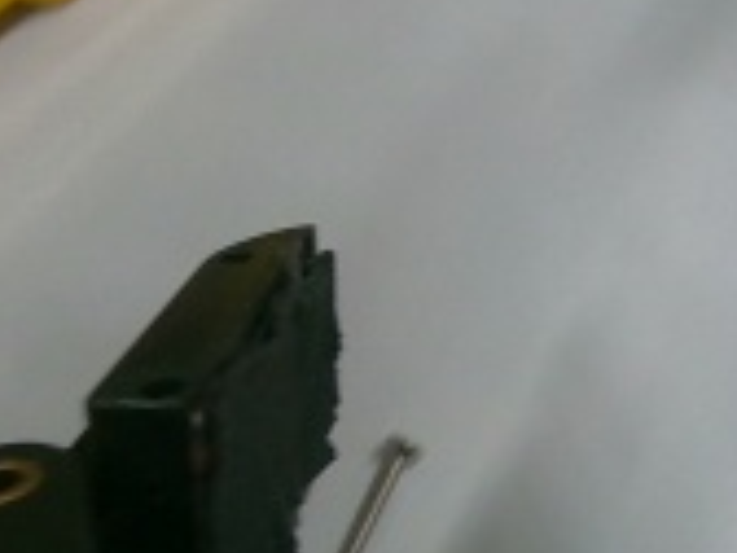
Which is the more faraway one, point 611,515 or point 256,476? Use a full sentence.
Answer:
Seen from the camera, of point 611,515 and point 256,476 the further one is point 611,515.
Nearer to camera: point 686,384, or point 559,129? Use a full sentence.
Answer:
Between point 686,384 and point 559,129, the lens is nearest to point 686,384.
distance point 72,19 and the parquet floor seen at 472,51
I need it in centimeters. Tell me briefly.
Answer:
No parquet floor in view, so I can't say.
